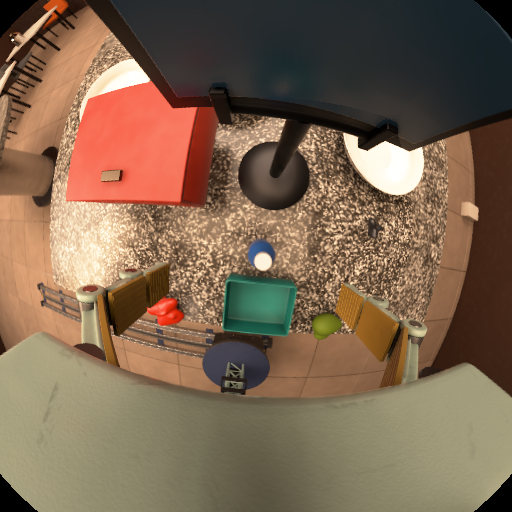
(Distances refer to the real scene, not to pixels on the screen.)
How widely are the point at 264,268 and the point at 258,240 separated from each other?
0.346 ft

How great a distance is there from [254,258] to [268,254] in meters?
0.035

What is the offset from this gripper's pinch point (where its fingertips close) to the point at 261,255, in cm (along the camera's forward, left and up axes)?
(14.7, -1.0, 3.4)

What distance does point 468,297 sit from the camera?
138.5 centimetres

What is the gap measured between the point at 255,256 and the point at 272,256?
4.7 centimetres

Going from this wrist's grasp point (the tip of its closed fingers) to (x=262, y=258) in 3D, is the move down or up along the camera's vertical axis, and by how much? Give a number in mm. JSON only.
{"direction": "up", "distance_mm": 29}

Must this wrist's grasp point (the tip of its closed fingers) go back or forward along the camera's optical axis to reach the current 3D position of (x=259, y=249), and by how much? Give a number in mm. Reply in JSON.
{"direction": "forward", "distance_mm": 186}

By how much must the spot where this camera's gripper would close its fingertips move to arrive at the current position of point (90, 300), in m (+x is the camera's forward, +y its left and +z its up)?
(-0.108, 0.097, 0.007)

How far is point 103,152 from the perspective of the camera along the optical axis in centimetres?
22.3

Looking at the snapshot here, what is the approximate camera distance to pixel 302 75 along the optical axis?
0.094 metres

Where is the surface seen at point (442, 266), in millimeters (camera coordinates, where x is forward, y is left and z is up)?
(1459, -1919, -108)

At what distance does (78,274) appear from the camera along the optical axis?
49.1 cm

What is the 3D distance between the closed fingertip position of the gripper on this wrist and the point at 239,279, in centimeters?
24.9

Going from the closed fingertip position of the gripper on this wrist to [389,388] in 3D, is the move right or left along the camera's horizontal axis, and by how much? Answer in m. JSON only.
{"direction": "right", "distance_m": 0.027}

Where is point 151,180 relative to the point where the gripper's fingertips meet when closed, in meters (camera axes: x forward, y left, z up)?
(0.037, 0.140, 0.135)

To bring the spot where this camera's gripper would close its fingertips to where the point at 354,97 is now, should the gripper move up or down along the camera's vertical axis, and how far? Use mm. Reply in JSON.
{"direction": "up", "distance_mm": 150}

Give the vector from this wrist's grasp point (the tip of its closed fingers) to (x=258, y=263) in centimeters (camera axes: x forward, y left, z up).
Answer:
(14.9, -0.5, 2.1)

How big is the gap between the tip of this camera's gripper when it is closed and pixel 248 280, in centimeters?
24.9

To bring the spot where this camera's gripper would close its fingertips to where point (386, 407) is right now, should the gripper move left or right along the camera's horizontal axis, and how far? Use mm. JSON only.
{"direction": "right", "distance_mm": 23}

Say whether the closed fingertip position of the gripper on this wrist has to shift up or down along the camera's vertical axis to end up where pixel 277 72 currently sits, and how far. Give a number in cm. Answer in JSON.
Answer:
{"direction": "up", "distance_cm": 15.5}
